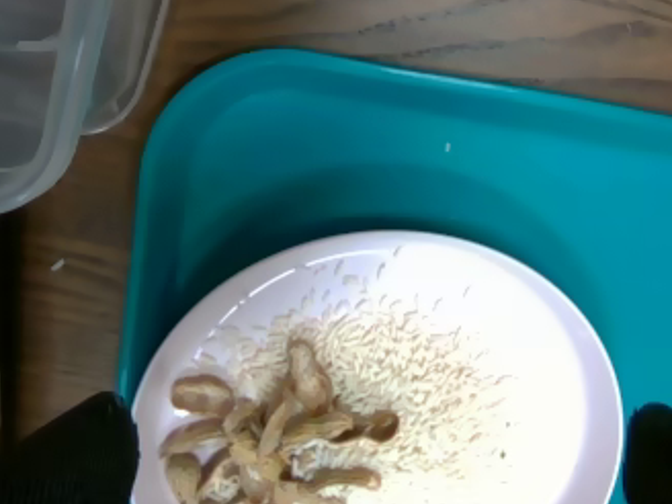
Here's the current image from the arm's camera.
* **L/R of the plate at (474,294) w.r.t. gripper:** right
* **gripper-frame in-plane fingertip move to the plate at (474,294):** right 3.3 cm, down 6.7 cm
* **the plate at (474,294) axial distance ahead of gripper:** 13.1 cm
